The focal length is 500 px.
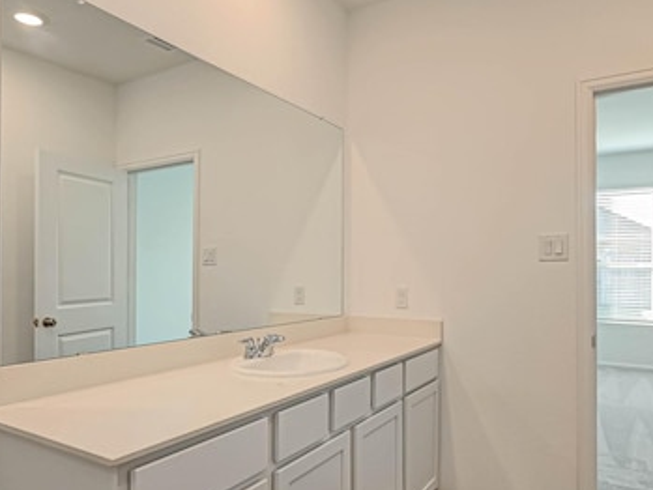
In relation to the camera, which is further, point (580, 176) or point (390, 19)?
point (390, 19)

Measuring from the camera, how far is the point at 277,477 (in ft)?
4.60

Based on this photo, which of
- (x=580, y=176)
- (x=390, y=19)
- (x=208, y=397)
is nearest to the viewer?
(x=208, y=397)

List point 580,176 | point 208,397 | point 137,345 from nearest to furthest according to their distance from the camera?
1. point 208,397
2. point 137,345
3. point 580,176

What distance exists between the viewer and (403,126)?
2.65 meters

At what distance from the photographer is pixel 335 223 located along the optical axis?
9.02 ft

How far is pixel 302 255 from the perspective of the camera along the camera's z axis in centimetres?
253

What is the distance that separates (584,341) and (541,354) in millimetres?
192

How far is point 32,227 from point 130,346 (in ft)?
1.58

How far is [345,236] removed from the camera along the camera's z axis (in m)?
2.79

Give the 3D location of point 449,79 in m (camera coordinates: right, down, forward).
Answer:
(0.62, -0.83, 2.52)

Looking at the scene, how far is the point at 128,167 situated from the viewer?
175 centimetres

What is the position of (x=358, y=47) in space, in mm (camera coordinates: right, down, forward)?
(180, -1095, 2815)

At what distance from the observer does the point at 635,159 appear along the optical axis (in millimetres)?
5811

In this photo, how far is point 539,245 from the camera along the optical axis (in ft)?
7.38

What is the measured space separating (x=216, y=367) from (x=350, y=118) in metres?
1.61

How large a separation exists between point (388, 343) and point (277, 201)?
0.87 meters

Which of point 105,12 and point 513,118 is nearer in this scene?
point 105,12

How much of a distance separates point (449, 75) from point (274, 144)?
0.95 meters

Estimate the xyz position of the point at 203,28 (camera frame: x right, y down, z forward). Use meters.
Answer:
(-0.47, -0.82, 1.94)

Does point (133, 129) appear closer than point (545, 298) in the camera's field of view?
Yes

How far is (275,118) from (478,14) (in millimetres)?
1119

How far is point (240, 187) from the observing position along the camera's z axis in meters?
2.23
